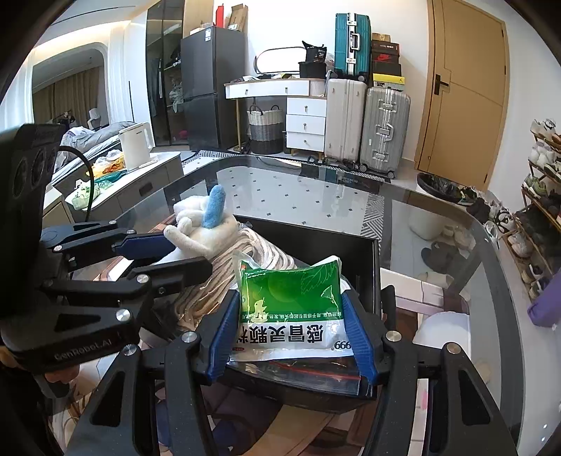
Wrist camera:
Seen from the camera, the spot at pixel [395, 168] lies at a depth of 153 cm.
In camera coordinates, the spot at pixel [222, 137] has a depth of 194 cm.
Along the depth axis, the spot at pixel [262, 108] lies beyond the spot at pixel [288, 121] by 30 cm.
